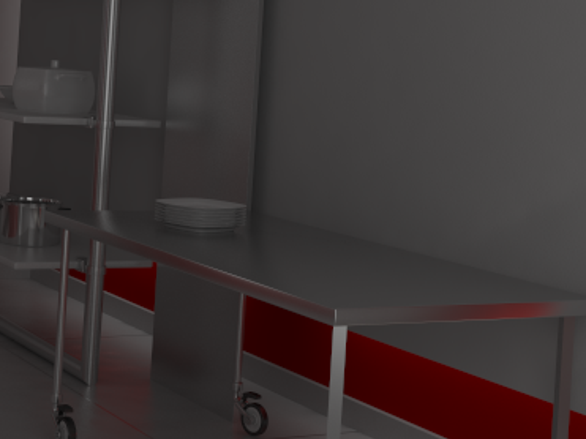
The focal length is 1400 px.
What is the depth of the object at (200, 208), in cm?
397.2
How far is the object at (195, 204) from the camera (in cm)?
397.2
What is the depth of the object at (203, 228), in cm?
397.2
